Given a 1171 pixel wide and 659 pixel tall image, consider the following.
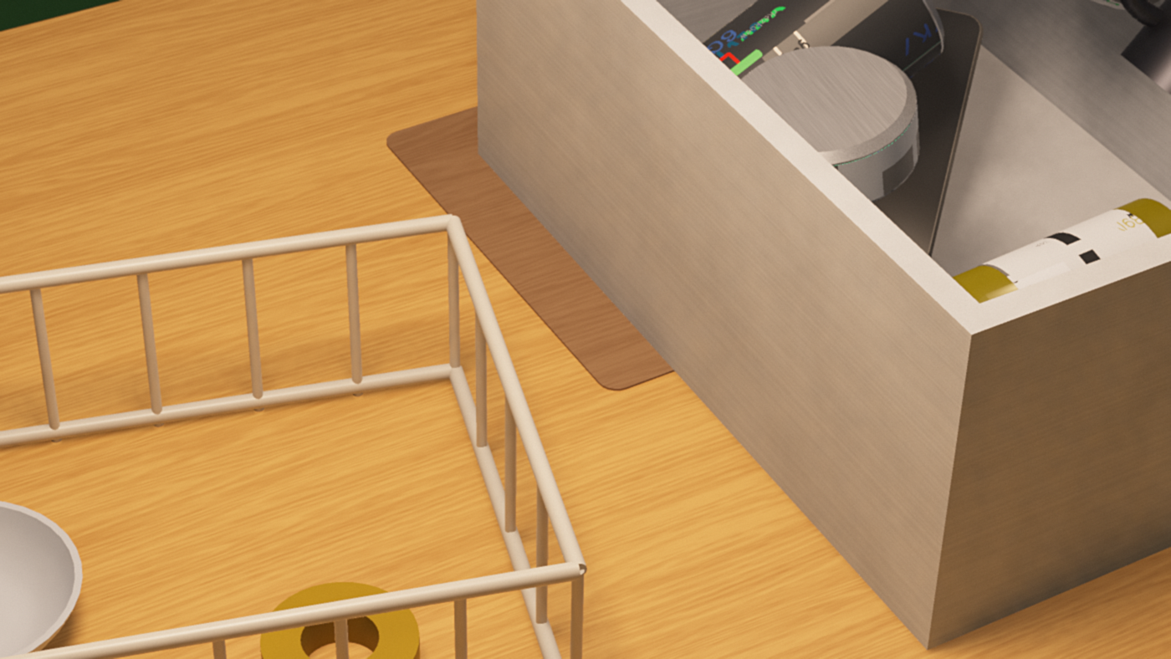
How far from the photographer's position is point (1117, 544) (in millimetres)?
1144

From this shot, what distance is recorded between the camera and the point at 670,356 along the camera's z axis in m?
1.251

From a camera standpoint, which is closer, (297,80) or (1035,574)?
(1035,574)

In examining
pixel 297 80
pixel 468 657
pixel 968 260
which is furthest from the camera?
pixel 297 80

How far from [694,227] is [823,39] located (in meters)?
0.122

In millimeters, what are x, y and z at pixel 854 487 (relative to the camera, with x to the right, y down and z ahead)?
(113, 67, 1129)

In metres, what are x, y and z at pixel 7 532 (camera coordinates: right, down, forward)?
(-0.244, 0.086, 1.137)

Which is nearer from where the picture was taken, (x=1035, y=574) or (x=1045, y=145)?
(x=1035, y=574)

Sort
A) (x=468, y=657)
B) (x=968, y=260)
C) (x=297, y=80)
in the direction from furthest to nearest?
(x=297, y=80)
(x=968, y=260)
(x=468, y=657)

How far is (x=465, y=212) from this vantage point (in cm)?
134.4

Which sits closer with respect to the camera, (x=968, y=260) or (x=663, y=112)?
(x=663, y=112)

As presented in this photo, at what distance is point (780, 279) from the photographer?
113.0 centimetres

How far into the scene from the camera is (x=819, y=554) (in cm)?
116.1

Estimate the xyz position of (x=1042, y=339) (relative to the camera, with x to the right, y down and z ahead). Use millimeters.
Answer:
(176, 4, 1033)

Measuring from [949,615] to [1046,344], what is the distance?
13.7cm

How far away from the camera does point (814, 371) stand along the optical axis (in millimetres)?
1129

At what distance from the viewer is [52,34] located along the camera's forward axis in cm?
146.3

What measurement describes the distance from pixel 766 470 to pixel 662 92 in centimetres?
17.4

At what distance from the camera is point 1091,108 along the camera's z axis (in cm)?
139.1

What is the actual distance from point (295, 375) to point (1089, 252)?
0.369 meters

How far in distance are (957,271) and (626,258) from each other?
0.553 feet

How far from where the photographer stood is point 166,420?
3.984 ft

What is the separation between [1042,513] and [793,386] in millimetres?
121
